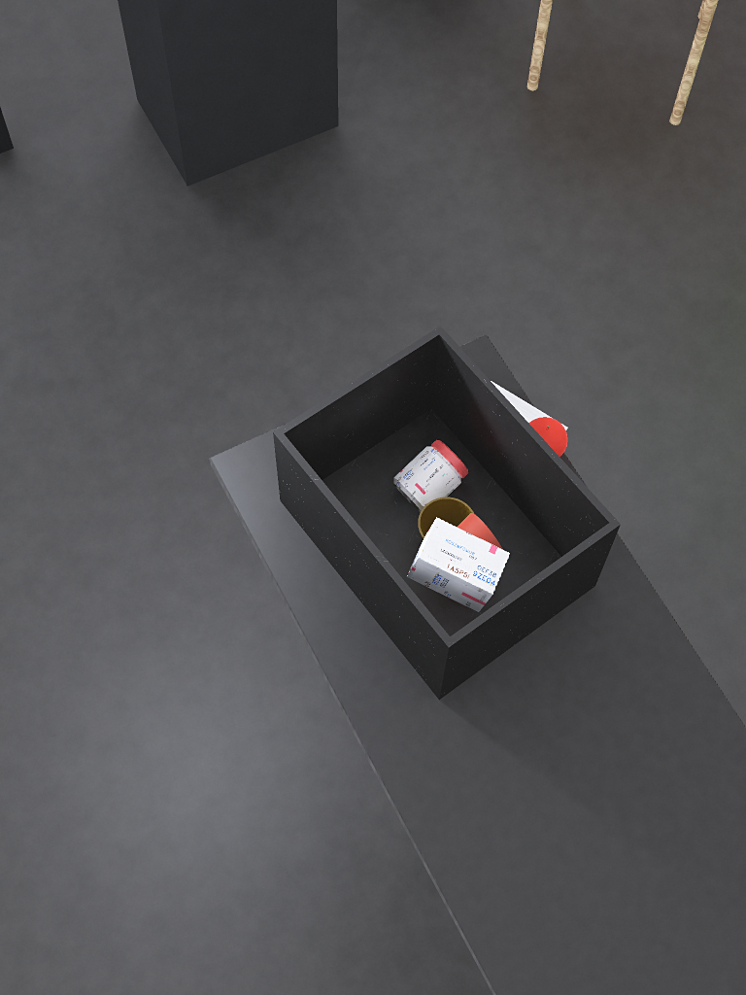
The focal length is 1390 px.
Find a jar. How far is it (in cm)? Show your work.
Location: (430, 475)
Edge pixels: (408, 499), (454, 453)
Apparent size = sqrt((454 - 408)^2 + (499 - 453)^2) = 65 px
Actual size ≈ 9.8 cm
Distance = focal length * actual size / apparent size = 1390 * 9.8 / 65 = 209.6 cm
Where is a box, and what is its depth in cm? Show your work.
Location: (458, 565)
Edge pixels: (421, 546), (497, 584)
Apparent size = sqrt((497 - 421)^2 + (584 - 546)^2) = 85 px
Actual size ≈ 11.5 cm
Distance = focal length * actual size / apparent size = 1390 * 11.5 / 85 = 188.1 cm
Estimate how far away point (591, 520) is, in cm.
195.3
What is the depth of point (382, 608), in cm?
200.1
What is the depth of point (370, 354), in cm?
327.1
